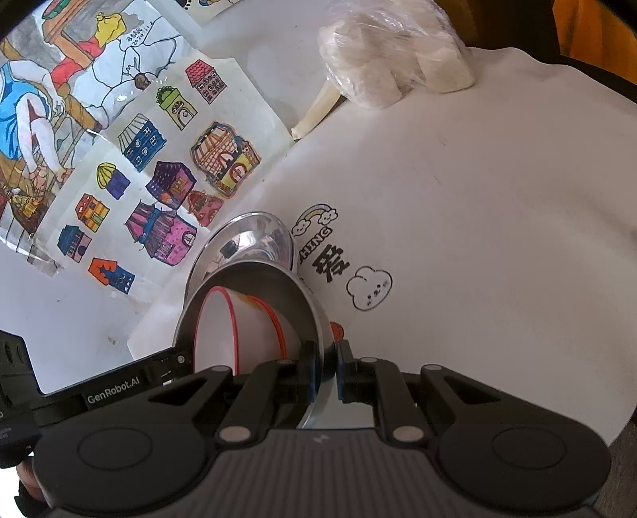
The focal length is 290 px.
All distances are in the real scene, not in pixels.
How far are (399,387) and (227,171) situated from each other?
0.400 m

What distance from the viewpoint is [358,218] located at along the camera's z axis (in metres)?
0.298

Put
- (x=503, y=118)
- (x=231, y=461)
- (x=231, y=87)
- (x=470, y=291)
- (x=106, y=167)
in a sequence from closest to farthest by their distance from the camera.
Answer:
(x=231, y=461)
(x=470, y=291)
(x=503, y=118)
(x=106, y=167)
(x=231, y=87)

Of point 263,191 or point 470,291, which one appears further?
point 263,191

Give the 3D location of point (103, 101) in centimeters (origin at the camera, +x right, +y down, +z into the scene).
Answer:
(-27.1, -21.7, 24.1)

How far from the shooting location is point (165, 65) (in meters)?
0.263

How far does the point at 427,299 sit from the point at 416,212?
0.291 feet

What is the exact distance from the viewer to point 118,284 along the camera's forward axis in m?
0.380

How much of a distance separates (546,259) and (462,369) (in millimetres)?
110

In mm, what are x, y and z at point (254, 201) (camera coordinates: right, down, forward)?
(-95, -106, 401)

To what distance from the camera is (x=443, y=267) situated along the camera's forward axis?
22.8 cm

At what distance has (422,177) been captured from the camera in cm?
28.0

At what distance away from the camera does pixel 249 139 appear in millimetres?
388

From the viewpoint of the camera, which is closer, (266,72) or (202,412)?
(202,412)

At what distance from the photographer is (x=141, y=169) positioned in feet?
1.045

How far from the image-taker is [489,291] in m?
0.198

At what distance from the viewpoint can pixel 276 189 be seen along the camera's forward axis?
15.34 inches

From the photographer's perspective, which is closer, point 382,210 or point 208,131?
point 382,210

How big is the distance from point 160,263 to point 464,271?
0.413 meters

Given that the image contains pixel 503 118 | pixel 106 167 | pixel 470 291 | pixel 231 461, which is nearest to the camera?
pixel 231 461

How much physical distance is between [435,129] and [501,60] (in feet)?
0.653

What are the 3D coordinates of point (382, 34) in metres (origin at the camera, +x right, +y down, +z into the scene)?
(0.075, -0.297, 0.266)

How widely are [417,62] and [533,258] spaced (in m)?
0.280
